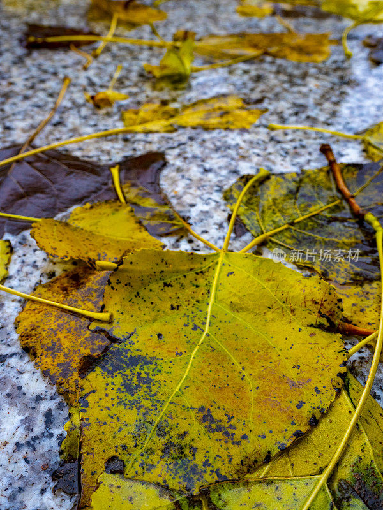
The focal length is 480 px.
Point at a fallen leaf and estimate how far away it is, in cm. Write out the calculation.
Position in the image: (206, 366)
Endpoints: (82, 452), (327, 284)
Apparent size = sqrt((327 - 82)^2 + (452 - 284)^2) = 297 px
True size ≈ 6.1 cm
Distance = focal length * true size / apparent size = 480 * 6.1 / 297 = 9.9 cm
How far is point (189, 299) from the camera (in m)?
0.11
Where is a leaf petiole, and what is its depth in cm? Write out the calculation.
Position in the image: (315, 129)
Endpoints: (269, 125), (362, 136)
Apparent size = sqrt((362 - 269)^2 + (136 - 125)^2) = 94 px
True size ≈ 3.3 cm
Distance = focal length * true size / apparent size = 480 * 3.3 / 94 = 16.9 cm
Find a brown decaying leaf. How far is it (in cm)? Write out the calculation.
Position in the image: (64, 328)
Endpoints: (59, 392), (75, 268)
Apparent size = sqrt((75 - 59)^2 + (392 - 268)^2) = 125 px
True size ≈ 2.8 cm
Distance = focal length * true size / apparent size = 480 * 2.8 / 125 = 10.8 cm
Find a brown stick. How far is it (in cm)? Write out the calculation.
Position in the image: (341, 182)
Endpoints: (323, 144), (360, 218)
Apparent size = sqrt((360 - 323)^2 + (218 - 144)^2) = 83 px
True size ≈ 2.4 cm
Distance = focal length * true size / apparent size = 480 * 2.4 / 83 = 13.9 cm
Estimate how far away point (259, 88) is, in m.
0.19
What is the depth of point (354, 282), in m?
0.12
